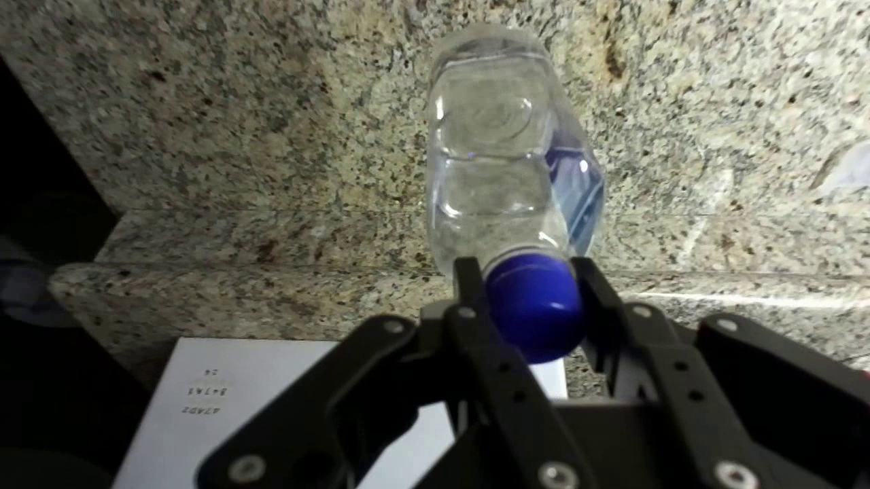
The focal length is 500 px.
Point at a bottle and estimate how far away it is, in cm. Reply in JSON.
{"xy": [514, 177], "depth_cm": 17.7}
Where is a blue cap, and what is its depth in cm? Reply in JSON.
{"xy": [535, 308], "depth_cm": 14.2}
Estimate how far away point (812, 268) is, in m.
0.46
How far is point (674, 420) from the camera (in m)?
0.08
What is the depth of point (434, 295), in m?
0.45
